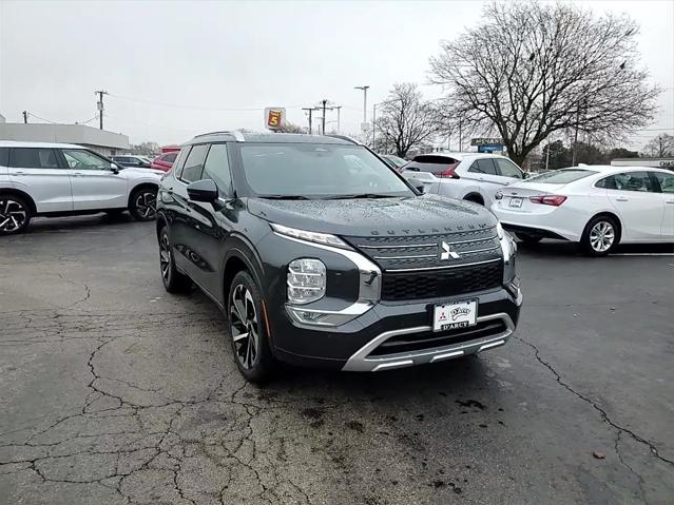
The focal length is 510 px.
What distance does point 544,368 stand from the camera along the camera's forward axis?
13.1 ft

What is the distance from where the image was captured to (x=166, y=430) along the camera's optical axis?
3016 millimetres

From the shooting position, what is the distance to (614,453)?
2.84 meters

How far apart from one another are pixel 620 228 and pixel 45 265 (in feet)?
29.9

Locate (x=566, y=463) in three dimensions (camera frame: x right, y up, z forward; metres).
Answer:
(1.23, -1.13, 2.74)

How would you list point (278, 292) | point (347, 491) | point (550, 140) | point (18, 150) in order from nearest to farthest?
1. point (347, 491)
2. point (278, 292)
3. point (18, 150)
4. point (550, 140)

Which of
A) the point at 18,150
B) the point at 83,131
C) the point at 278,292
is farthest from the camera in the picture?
the point at 83,131

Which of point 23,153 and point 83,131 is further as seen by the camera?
point 83,131

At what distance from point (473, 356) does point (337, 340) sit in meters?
1.67

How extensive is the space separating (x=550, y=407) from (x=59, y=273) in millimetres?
6380

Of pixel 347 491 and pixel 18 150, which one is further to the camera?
pixel 18 150

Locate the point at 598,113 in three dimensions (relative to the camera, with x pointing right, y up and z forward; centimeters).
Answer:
(1371, 730, 2681)

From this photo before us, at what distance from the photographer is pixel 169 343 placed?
4440mm

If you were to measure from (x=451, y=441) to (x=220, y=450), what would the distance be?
1.31 metres

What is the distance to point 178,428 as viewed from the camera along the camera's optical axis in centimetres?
304

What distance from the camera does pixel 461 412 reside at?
3.27 m

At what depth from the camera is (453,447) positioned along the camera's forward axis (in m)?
2.88

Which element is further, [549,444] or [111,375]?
[111,375]

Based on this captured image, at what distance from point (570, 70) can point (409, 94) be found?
28.7 m

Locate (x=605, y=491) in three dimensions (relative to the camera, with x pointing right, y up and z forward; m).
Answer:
(1.32, -1.18, 2.52)

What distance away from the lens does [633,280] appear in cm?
693

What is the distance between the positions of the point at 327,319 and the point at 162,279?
4.05 m

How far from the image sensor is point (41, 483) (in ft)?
8.27
